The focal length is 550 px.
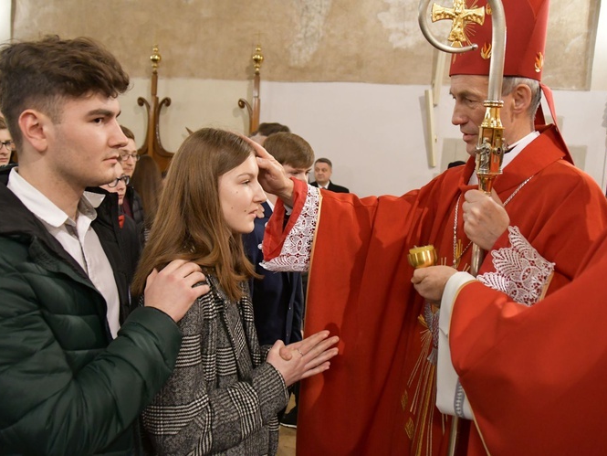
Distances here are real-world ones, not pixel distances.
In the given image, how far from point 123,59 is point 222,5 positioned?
4.89 feet

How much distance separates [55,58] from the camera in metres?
1.35

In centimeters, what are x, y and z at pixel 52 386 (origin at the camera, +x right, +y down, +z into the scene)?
(-51, 32, 113)

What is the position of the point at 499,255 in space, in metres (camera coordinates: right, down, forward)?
(0.55, 0.08, 1.53)

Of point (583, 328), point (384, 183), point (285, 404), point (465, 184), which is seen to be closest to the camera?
point (583, 328)

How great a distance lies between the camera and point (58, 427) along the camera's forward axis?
1.12 m

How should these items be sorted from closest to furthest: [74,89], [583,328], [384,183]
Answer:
[583,328] < [74,89] < [384,183]

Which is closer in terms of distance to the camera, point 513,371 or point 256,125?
point 513,371

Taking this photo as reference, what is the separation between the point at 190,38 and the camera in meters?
7.16

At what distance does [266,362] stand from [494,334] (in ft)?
2.49

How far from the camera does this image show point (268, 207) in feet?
10.1

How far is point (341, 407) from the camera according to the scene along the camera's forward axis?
2.04 m

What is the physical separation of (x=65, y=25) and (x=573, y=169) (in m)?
7.43

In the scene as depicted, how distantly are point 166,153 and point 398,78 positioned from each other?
307 centimetres

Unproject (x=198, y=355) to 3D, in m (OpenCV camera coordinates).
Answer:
(-0.28, 0.34, 1.48)

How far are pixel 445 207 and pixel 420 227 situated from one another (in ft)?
0.42

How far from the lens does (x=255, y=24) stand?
22.9 feet

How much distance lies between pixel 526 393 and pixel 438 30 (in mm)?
5991

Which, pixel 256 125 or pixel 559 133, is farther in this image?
pixel 256 125

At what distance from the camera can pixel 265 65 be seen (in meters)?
6.99

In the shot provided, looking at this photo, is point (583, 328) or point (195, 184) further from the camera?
point (195, 184)

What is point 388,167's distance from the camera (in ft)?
21.9

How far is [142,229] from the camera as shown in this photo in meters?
3.16
